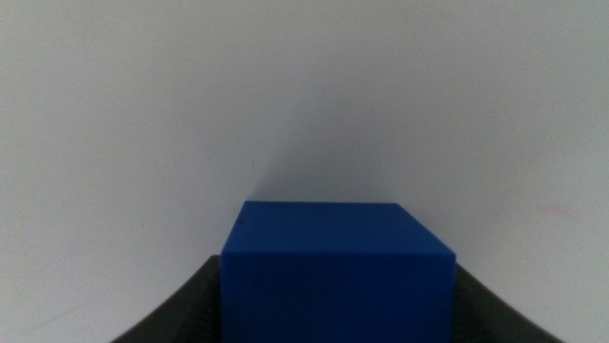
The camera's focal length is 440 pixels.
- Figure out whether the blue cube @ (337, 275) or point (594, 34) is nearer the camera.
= blue cube @ (337, 275)
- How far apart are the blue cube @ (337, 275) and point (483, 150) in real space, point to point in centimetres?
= 8.3
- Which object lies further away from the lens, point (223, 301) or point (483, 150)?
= point (483, 150)
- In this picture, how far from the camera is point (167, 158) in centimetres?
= 15.2
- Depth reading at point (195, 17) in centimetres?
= 14.7
